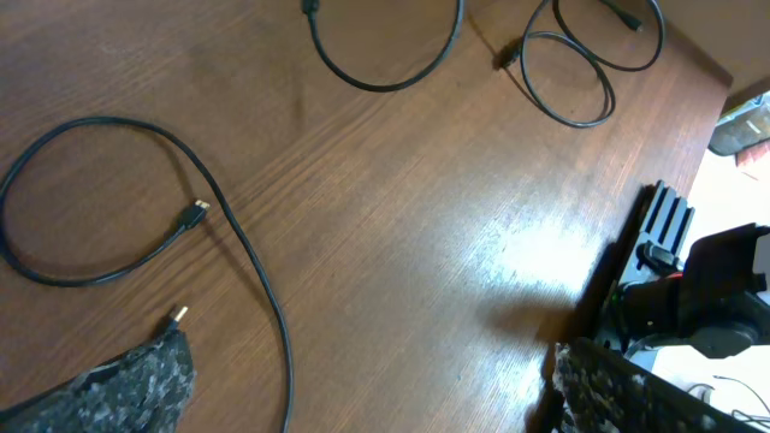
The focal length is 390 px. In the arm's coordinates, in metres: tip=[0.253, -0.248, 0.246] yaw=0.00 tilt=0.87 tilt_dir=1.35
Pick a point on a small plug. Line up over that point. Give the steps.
Small plug: at (194, 214)
Going straight down, the gripper lands at: (305, 369)
Offset right in the picture ~ -0.107 m
Offset up in the picture ~ 0.123 m
Picture right, in the arm's axes = (cos(yaw), sin(yaw)) = (cos(0.00), sin(0.00)) = (1.000, 0.000)
Picture up, in the arm's axes = (-sin(yaw), cos(yaw)) = (0.000, 1.000)
Move = offset right * picture right + offset up * picture up = -0.107 * (1.000, 0.000) + 0.123 * (0.000, 1.000) = (-0.107, 0.123) m
Goal = tip + move = (0.253, -0.248) + (-0.107, 0.123) = (0.146, -0.125) m
Distance to move = sqrt((-0.107)**2 + 0.123**2) = 0.163 m
Lined up before moving (within 0.02 m)? 0.163 >= 0.02, so no
